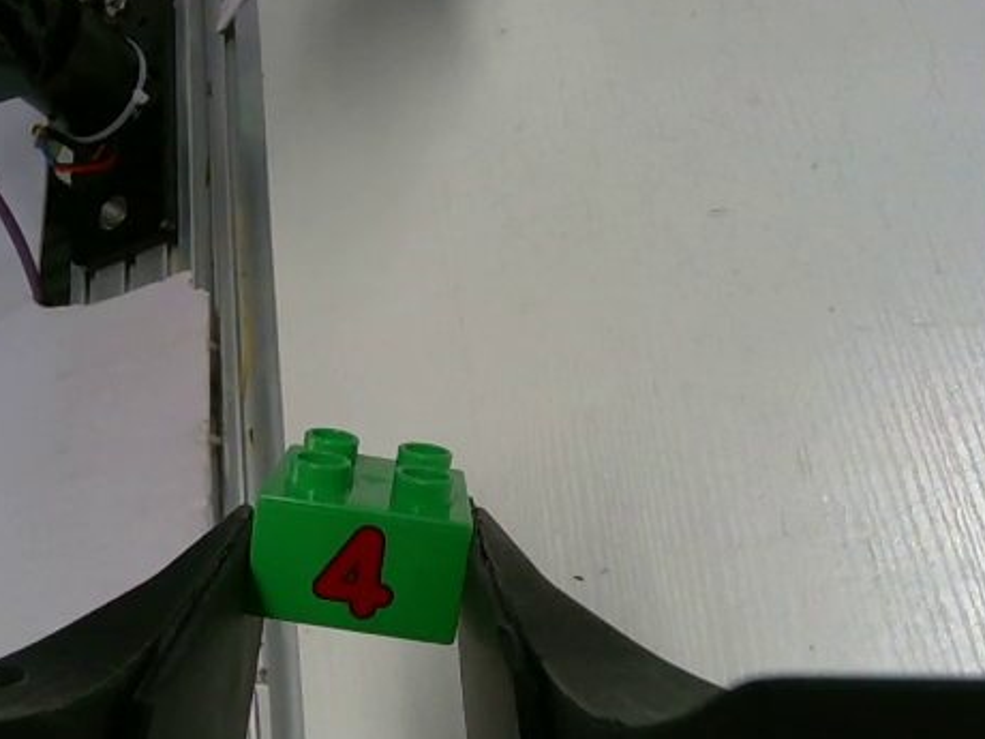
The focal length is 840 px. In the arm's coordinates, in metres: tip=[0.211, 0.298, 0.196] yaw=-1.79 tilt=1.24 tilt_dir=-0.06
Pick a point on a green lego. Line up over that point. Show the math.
Green lego: pixel (362, 538)
Spot straight below the gripper: (363, 525)
Error right in the image: about 0.012 m
Error up in the image: about -0.008 m
Image right, in the arm's axes = (cos(yaw), sin(yaw)) = (cos(-1.79), sin(-1.79)) = (-0.217, -0.976)
Image up, in the arm's axes = (-sin(yaw), cos(yaw)) = (0.976, -0.217)
Move = error right * image right + error up * image up = 0.012 * (-0.217, -0.976) + (-0.008) * (0.976, -0.217) = (-0.010, -0.010) m
Goal = tip + move = (0.211, 0.298) + (-0.010, -0.010) = (0.201, 0.288) m
Distance to move = sqrt((-0.010)^2 + (-0.010)^2) = 0.014 m
Already lined up (within 0.02 m)? 0.014 < 0.02, so yes
